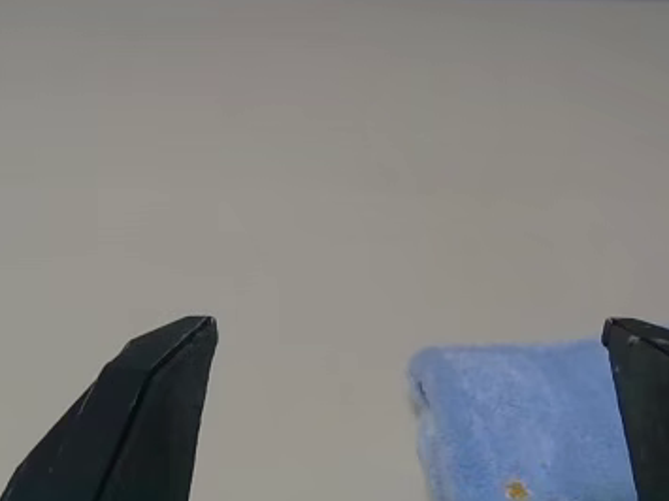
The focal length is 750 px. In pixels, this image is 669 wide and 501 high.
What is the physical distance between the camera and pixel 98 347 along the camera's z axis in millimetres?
285

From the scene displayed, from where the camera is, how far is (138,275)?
0.332 meters

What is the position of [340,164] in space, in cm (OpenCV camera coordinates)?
(0.4, -5.1, 45.0)

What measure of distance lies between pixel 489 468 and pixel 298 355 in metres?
0.084

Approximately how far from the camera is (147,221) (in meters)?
0.381

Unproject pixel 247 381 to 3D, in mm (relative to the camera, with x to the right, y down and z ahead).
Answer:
(-31, 48, 269)

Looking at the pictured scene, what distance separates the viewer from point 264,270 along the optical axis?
34.0 centimetres

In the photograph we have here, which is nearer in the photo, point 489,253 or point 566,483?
point 566,483

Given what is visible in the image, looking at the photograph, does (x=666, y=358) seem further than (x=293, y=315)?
No

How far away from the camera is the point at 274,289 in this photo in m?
0.325

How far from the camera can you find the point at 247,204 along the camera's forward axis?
0.402m

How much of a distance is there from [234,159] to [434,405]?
243mm

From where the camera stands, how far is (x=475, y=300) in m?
0.321

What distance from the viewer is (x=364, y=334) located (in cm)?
29.7

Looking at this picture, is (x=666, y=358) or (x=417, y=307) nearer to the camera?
(x=666, y=358)

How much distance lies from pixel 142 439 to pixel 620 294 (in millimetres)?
283

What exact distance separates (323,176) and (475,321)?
0.161 meters
